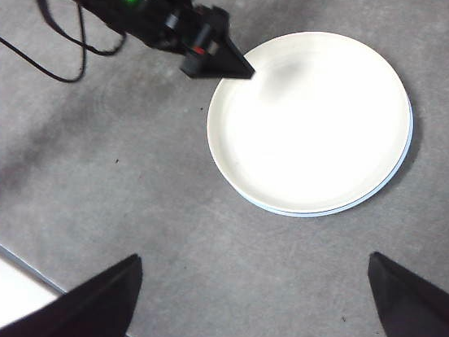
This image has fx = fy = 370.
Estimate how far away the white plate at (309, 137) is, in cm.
38.3
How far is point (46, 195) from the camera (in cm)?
45.6
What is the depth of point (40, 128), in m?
0.506
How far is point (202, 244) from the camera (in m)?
0.380
